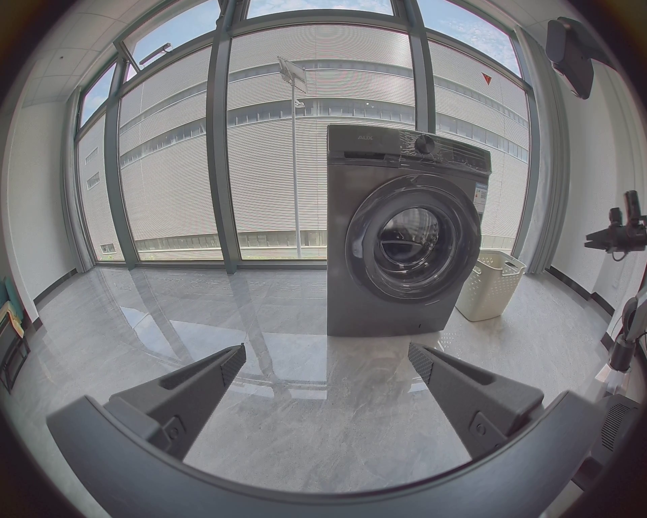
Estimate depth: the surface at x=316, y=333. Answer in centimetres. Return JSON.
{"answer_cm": 79.8}
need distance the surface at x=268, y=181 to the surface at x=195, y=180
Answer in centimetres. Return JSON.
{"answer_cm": 63.2}
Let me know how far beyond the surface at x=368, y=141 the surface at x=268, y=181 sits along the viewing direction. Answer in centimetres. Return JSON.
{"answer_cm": 76.3}
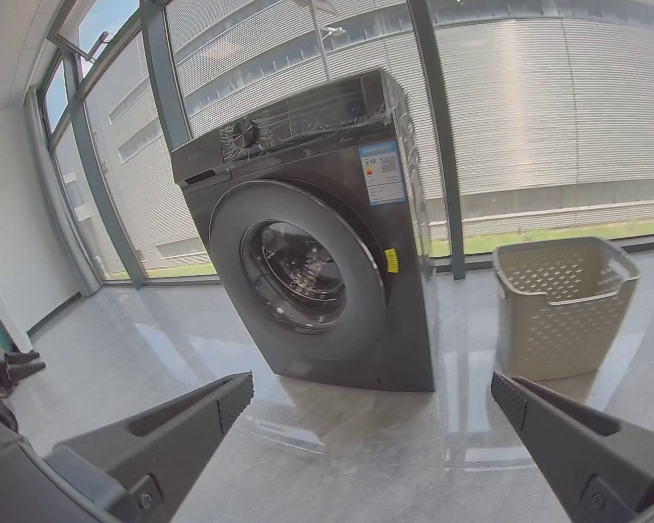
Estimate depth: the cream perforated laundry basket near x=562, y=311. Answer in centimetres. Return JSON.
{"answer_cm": 43.9}
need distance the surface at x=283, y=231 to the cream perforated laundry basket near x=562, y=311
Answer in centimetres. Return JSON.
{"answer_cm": 69.1}
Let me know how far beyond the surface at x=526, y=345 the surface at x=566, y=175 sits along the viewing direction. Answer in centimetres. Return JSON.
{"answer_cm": 29.4}
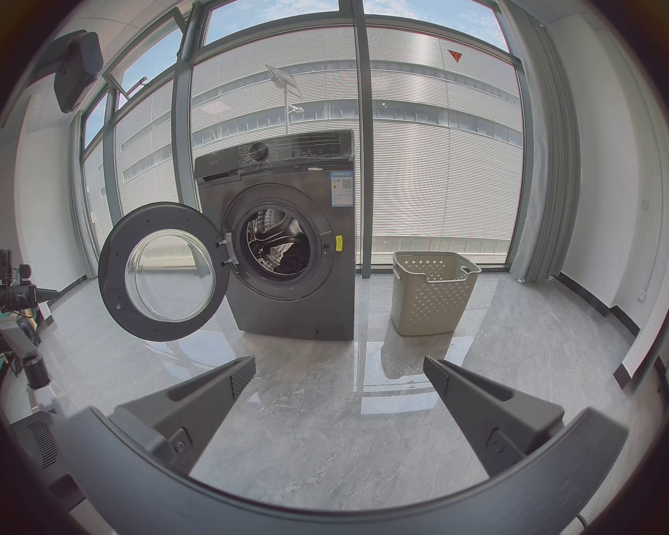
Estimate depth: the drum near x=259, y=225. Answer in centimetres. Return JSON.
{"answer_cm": 62.5}
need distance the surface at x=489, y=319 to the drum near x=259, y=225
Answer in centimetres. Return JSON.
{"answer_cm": 128.5}
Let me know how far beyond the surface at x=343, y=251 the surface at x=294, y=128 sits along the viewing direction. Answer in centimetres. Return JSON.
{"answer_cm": 43.4}
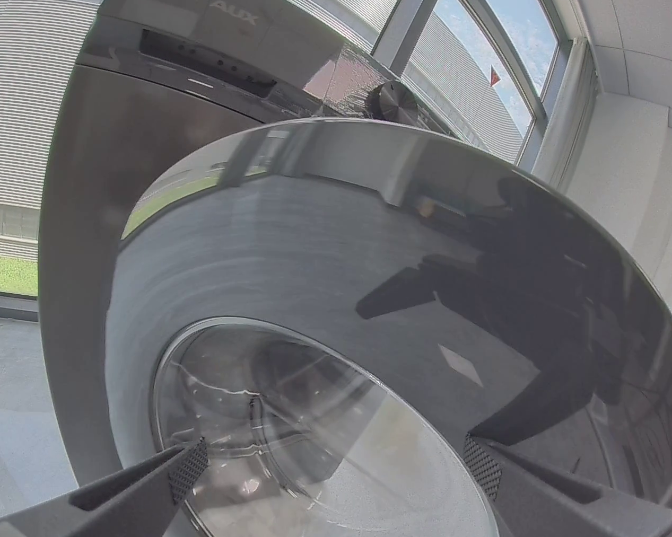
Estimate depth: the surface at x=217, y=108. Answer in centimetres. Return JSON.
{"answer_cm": 20.7}
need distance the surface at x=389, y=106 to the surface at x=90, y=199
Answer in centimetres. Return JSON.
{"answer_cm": 29.5}
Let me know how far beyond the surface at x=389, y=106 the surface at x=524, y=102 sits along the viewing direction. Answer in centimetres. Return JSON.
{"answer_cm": 132.5}
